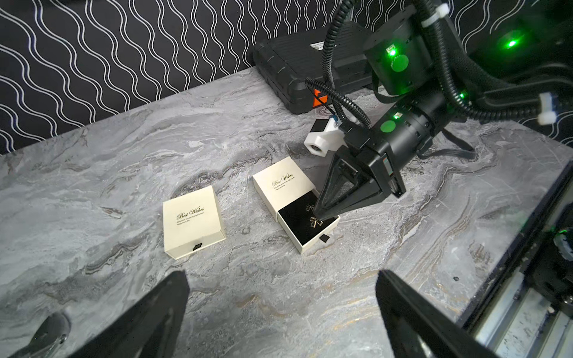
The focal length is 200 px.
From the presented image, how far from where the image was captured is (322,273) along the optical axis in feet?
0.94

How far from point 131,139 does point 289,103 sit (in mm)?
374

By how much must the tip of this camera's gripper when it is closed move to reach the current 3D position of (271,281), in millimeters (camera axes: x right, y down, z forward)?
(-15, 97, 185)

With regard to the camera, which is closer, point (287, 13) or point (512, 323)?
point (512, 323)

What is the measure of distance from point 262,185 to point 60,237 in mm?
336

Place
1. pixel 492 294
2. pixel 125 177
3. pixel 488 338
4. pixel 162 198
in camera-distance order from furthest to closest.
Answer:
1. pixel 125 177
2. pixel 162 198
3. pixel 492 294
4. pixel 488 338

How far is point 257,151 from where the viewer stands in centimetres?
43.1

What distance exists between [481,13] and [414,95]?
0.53m

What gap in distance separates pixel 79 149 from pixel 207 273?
16.47 inches

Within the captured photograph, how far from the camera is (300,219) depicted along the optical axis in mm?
299

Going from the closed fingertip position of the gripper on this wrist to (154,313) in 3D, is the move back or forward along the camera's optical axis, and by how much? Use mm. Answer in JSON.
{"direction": "back", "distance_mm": 22}

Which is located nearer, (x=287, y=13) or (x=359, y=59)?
(x=359, y=59)

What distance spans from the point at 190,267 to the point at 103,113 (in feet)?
1.60

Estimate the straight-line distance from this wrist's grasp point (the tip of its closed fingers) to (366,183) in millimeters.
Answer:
153

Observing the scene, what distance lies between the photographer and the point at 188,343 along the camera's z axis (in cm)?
24.2

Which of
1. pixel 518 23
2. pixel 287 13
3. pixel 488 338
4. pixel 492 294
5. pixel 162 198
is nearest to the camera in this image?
pixel 518 23

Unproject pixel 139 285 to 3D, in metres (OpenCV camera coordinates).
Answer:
(-0.200, 0.153, 0.280)

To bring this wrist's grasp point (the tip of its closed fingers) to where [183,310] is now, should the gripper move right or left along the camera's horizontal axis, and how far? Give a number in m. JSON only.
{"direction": "left", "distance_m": 0.047}

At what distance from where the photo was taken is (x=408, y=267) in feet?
0.94

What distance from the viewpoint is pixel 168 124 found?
0.49 meters

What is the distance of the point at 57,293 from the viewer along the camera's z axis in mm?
276

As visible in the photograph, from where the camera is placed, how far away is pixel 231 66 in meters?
0.65

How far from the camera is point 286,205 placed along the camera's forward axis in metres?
0.31

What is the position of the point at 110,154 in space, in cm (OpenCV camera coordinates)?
(-37.3, -3.0, 43.4)

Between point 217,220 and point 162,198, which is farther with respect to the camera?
point 162,198

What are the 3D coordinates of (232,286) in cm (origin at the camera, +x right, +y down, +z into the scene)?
(-6.9, 15.3, 27.7)

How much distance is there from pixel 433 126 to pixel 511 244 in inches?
10.25
